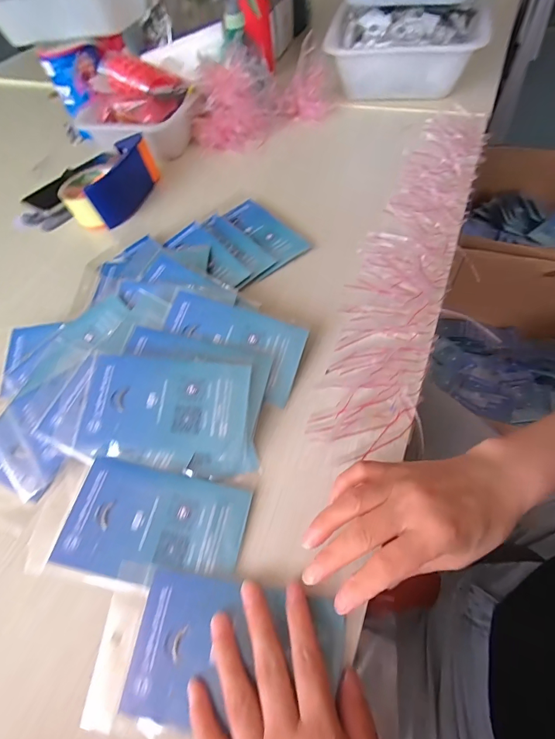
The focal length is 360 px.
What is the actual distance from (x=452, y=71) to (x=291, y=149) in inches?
10.87

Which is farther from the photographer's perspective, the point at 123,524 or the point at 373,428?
the point at 373,428

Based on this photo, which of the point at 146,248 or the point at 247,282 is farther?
the point at 146,248

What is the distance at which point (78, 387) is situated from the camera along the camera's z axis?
0.317 m

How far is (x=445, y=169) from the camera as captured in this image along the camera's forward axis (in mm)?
488

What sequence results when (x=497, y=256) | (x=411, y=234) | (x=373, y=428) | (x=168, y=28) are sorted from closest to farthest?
(x=373, y=428)
(x=411, y=234)
(x=168, y=28)
(x=497, y=256)

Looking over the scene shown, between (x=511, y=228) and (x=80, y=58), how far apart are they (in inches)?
46.93

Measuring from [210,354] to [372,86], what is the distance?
59.3 centimetres

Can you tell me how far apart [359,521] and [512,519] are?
101mm

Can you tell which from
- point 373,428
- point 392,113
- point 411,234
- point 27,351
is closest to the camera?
point 373,428

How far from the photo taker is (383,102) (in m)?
0.609

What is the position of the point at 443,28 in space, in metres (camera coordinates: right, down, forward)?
(0.267, -0.548, 0.574)

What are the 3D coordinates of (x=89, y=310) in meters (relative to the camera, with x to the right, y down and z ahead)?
(-0.205, -0.064, 0.390)

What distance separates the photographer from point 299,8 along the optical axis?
31.20 inches

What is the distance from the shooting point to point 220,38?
0.590 m

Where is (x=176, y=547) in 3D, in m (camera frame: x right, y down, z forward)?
(-0.075, 0.132, 0.267)

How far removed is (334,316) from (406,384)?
103mm

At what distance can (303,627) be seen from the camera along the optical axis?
0.227 metres

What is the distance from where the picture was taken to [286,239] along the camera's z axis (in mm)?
443

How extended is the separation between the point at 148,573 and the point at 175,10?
2.816ft

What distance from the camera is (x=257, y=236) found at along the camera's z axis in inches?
17.68

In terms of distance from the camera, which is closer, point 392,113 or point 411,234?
point 411,234

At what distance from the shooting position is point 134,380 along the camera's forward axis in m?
0.310
